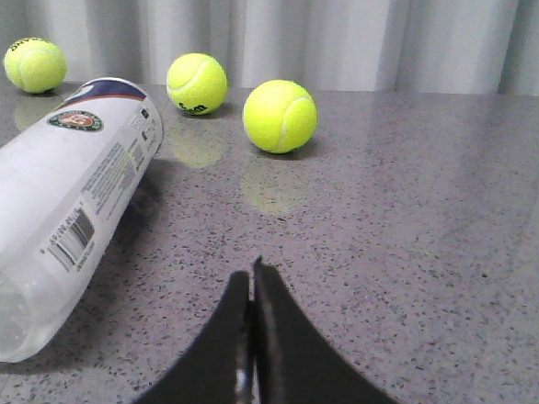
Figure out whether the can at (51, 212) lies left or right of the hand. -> Left
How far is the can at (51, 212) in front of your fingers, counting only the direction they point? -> Approximately 7.8 cm
